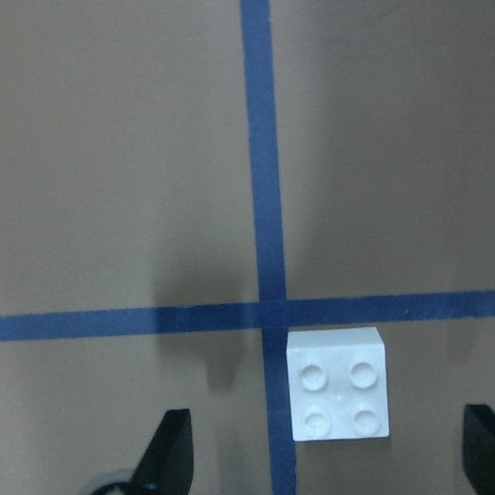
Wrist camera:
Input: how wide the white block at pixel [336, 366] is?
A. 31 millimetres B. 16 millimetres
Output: A
